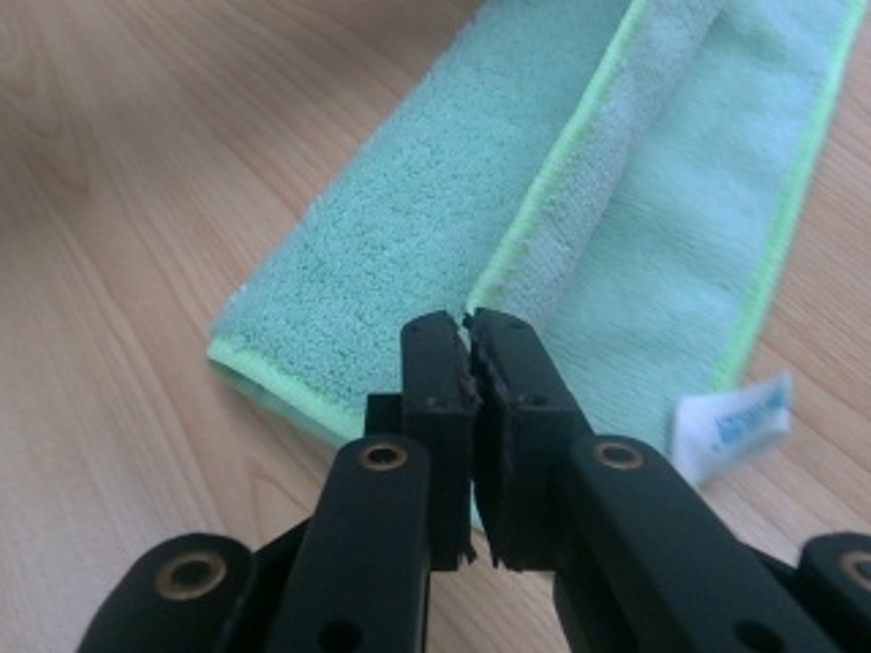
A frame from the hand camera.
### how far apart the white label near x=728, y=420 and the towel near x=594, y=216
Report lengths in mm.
approx. 67 mm

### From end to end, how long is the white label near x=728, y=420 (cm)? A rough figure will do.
approx. 3 cm

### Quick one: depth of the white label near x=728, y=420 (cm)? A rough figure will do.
approx. 15 cm

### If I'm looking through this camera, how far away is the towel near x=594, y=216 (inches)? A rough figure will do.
approx. 7 in

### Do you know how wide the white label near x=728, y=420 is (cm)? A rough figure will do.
approx. 2 cm

